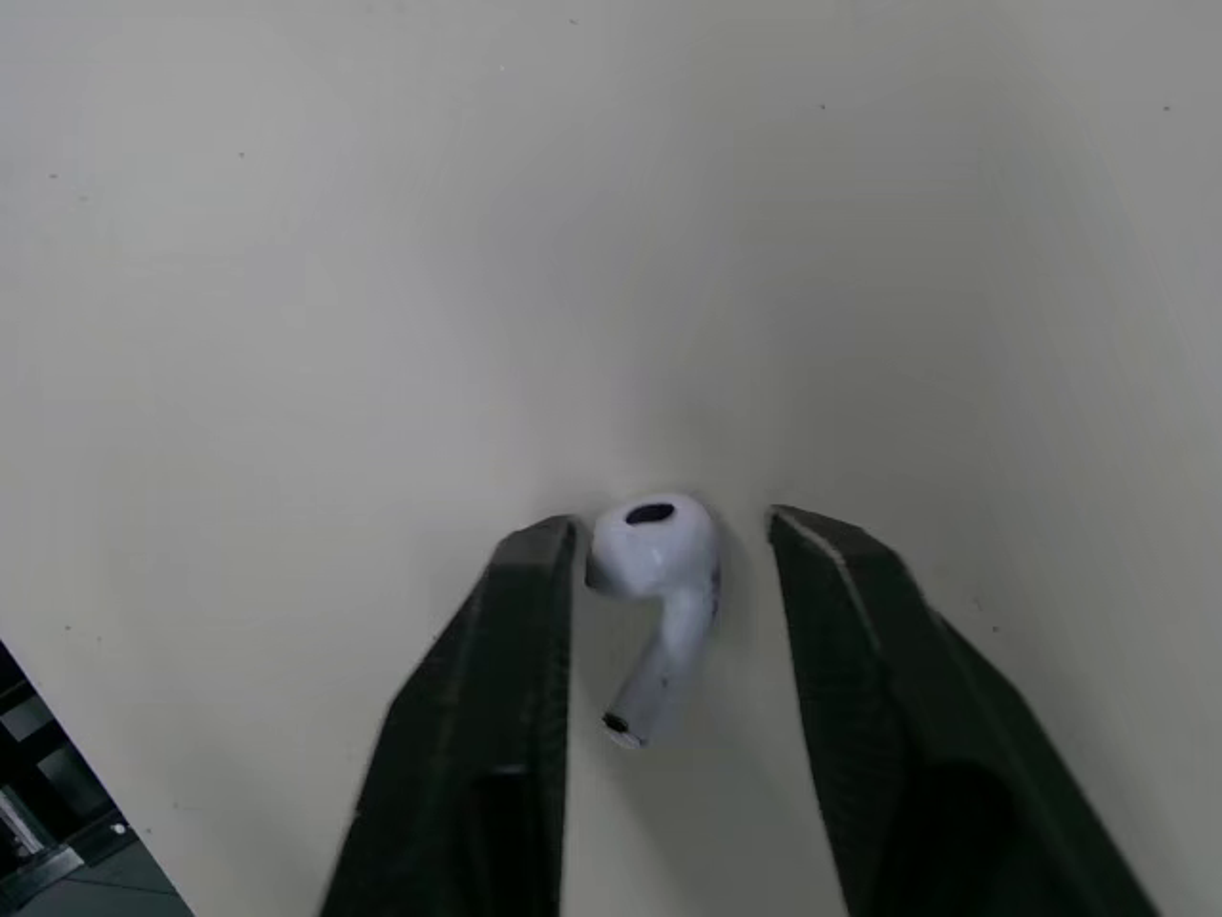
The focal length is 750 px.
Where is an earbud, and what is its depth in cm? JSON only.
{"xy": [659, 558], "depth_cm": 8.8}
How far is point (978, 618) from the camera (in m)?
0.10
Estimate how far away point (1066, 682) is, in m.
0.10
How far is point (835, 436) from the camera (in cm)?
9.5
